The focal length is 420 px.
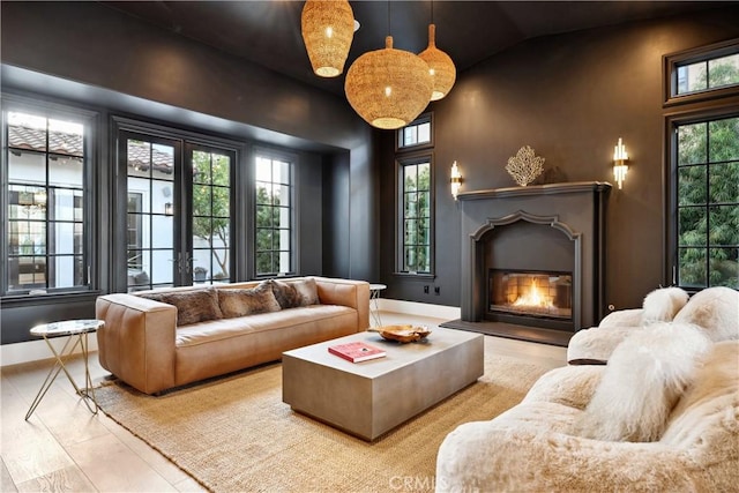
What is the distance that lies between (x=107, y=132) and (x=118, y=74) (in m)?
0.77

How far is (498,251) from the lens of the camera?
219 inches

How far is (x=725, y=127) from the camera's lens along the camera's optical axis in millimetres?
4203

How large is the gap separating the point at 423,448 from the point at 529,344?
2.79m

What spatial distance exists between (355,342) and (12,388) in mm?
2692

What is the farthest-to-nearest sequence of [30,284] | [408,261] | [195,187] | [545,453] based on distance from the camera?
[408,261], [195,187], [30,284], [545,453]

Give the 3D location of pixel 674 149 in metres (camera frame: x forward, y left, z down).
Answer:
(4.43, -3.25, -1.03)

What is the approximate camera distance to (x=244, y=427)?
2551mm

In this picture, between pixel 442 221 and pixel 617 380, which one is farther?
pixel 442 221

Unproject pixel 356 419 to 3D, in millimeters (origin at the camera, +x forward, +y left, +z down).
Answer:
(2383, 76, 992)

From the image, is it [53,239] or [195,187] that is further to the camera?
[195,187]

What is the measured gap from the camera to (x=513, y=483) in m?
0.99

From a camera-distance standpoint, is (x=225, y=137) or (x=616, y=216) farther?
(x=225, y=137)

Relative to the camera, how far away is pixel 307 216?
22.2 ft

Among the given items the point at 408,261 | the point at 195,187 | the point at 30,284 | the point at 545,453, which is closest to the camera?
the point at 545,453

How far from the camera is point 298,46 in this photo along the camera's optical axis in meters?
4.96

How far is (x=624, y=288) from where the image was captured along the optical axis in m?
4.63

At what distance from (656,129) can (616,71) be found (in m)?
0.82

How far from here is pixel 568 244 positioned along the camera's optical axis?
16.4 ft

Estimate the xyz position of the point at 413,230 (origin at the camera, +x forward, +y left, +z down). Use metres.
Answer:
(6.58, -0.70, -0.26)

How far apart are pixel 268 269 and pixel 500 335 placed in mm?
3390

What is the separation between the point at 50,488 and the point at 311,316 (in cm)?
245

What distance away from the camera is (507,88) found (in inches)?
216
